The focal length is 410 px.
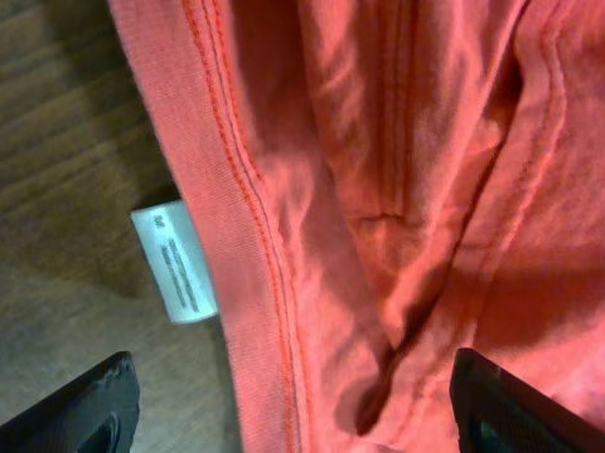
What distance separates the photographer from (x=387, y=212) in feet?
0.362

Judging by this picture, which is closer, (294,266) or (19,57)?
(19,57)

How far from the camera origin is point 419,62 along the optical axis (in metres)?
0.092

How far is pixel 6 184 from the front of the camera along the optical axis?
3.71 inches

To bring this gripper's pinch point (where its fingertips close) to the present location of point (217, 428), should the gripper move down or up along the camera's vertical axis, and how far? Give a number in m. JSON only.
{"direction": "down", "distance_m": 0.030}

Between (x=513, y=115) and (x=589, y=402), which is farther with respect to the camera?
(x=589, y=402)

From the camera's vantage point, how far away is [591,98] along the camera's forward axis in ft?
0.410

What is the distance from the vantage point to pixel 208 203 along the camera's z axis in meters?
0.104

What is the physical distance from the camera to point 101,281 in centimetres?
10.7

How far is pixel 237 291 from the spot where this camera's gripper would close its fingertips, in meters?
0.029

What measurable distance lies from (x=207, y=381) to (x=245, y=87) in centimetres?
8.6

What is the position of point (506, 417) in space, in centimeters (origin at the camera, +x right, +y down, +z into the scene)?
(3.6, 3.4, 7.2)

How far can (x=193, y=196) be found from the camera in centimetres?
10.1

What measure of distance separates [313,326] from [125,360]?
6.0 cm

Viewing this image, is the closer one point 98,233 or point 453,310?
point 98,233

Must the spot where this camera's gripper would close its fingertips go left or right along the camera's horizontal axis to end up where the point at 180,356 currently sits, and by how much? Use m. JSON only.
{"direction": "left", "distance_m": 0.033}

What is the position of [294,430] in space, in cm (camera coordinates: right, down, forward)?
(-0.3, 6.8, 13.6)

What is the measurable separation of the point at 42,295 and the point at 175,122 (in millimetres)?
56

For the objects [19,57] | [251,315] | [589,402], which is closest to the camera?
[19,57]

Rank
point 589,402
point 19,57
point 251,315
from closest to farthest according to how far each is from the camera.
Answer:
point 19,57
point 251,315
point 589,402

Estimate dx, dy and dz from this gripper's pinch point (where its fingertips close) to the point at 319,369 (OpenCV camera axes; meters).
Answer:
(0.008, 0.014, 0.041)

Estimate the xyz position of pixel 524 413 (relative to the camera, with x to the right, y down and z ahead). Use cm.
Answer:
(3.6, 3.0, 6.6)

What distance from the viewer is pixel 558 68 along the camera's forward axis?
12.4cm

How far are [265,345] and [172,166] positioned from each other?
0.192 feet

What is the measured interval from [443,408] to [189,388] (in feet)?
0.273

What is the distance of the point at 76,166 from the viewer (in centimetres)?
9.9

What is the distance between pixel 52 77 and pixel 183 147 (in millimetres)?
34
